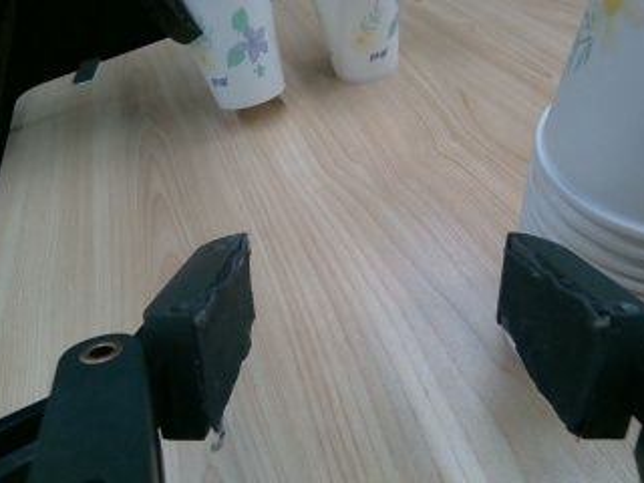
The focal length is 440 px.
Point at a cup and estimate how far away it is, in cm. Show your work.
Location: (236, 51)
Edges: (195, 57), (276, 44)
Size in the image = √((276 − 195)² + (57 − 44)²) = 82 px
Physical size ≈ 5.5 cm
Distance = focal length × physical size / size in the image = 440 × 5.5 / 82 = 29.5 cm
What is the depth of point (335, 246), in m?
0.242
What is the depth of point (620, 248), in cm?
10.8
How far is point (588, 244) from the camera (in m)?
0.114
